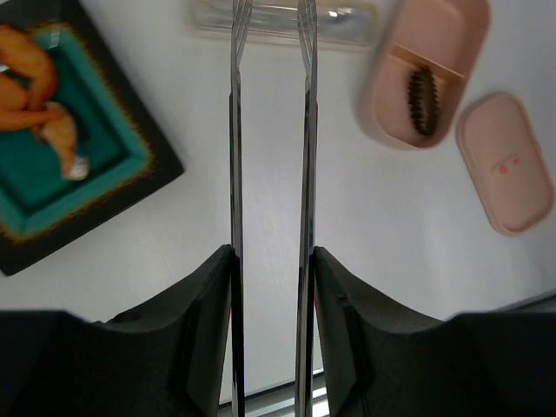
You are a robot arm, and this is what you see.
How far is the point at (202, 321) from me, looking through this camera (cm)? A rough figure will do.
9 cm from the camera.
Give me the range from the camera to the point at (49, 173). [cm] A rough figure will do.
Depth: 33 cm.
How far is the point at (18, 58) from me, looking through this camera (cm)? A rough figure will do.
The point at (18, 58) sits about 30 cm away.
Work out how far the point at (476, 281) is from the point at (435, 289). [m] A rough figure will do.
The distance is about 0.06 m.
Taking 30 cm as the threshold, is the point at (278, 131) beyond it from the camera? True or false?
true
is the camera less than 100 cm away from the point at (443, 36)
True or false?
true
